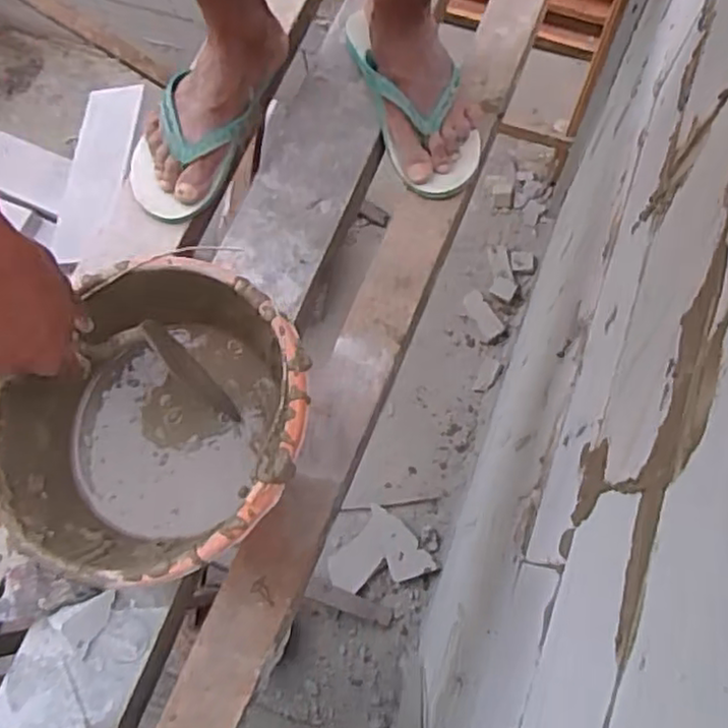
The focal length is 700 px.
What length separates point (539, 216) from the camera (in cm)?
276.0

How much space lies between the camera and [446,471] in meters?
2.633

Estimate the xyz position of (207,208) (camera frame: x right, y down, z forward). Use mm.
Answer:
(-179, -182, 809)

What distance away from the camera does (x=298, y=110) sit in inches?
32.61

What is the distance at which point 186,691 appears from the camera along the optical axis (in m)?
0.660

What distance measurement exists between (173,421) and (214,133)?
1.081 feet

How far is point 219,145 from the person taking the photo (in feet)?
2.519

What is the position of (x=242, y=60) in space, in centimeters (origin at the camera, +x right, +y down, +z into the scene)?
(-13.1, -33.3, 75.0)

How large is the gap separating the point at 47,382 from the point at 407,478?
2.101 meters

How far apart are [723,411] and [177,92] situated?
2.215 feet

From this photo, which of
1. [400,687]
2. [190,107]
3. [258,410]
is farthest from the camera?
[400,687]

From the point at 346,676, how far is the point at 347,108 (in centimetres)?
206.1

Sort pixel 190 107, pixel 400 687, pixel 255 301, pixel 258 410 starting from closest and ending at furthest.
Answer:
pixel 255 301 → pixel 258 410 → pixel 190 107 → pixel 400 687

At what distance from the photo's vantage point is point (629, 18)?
5.349 ft

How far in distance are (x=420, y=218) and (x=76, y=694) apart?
0.575 metres

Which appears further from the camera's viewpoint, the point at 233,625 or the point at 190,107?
the point at 190,107

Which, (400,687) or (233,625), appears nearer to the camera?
(233,625)

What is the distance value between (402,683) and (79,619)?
192.1 cm

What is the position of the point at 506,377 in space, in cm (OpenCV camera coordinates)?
(53.1, 4.4, 256.2)

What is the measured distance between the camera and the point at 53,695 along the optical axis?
0.657 metres

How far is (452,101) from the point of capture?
0.784 m

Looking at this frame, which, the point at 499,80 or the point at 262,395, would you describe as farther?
the point at 499,80

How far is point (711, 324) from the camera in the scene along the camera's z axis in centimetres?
35.4
